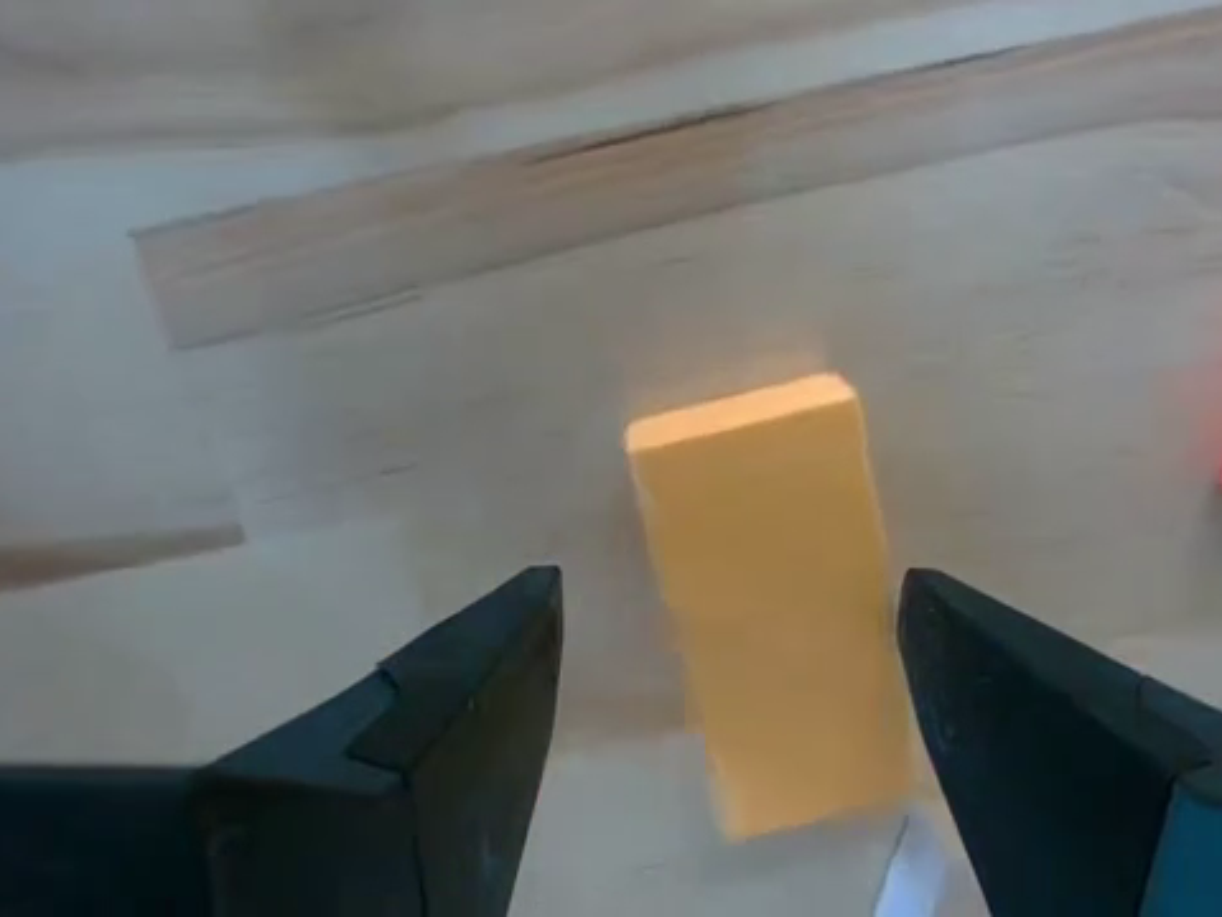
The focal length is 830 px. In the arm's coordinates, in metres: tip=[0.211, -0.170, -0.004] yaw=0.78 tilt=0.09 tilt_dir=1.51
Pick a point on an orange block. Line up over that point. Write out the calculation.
Orange block: pixel (772, 599)
Going straight down, the gripper lands at: (743, 601)
Gap right in the image ≈ 0.004 m
Gap up in the image ≈ 0.000 m
Image right, in the arm's axes = (cos(yaw), sin(yaw)) = (cos(0.78), sin(0.78)) = (0.711, 0.703)
Image up, in the arm's axes = (-sin(yaw), cos(yaw)) = (-0.703, 0.711)
Move = gap right × image right + gap up × image up = 0.004 × (0.711, 0.703) + 0.000 × (-0.703, 0.711) = (0.003, 0.003) m
New position = tip + move = (0.211, -0.170) + (0.003, 0.003) = (0.214, -0.167) m
Length of the move = √(0.003² + 0.003²) = 0.004 m
Lined up before moving (within 0.02 m)? 0.004 < 0.02, so yes
